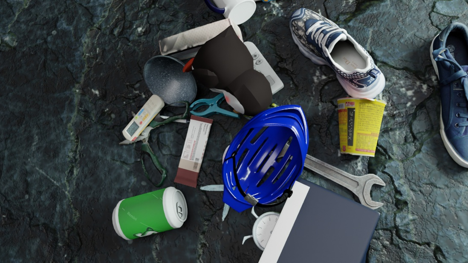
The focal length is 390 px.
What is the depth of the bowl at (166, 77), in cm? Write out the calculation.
Edge pixels: (144, 81), (195, 81)
True size parallel to the image plane ≈ 12.0 cm
Size in the image = 195 - 144 = 51 px
Depth = focal length × true size / size in the image = 390 × 12.0 / 51 = 91.8 cm
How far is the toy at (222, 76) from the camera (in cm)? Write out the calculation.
Edge pixels: (205, 42), (257, 114)
True size parallel to the image plane ≈ 18.9 cm
Size in the image = √((257 - 205)² + (114 - 42)²) = 89 px
Depth = focal length × true size / size in the image = 390 × 18.9 / 89 = 82.8 cm
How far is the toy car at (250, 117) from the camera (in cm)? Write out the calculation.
Edge pixels: (244, 117), (277, 105)
True size parallel to the image plane ≈ 8.0 cm
Size in the image = √((277 - 244)² + (117 - 105)²) = 35 px
Depth = focal length × true size / size in the image = 390 × 8.0 / 35 = 89.1 cm
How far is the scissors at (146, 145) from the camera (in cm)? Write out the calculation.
Edge pixels: (127, 144), (182, 101)
True size parallel to the image plane ≈ 16.3 cm
Size in the image = √((182 - 127)² + (144 - 101)²) = 70 px
Depth = focal length × true size / size in the image = 390 × 16.3 / 70 = 90.8 cm
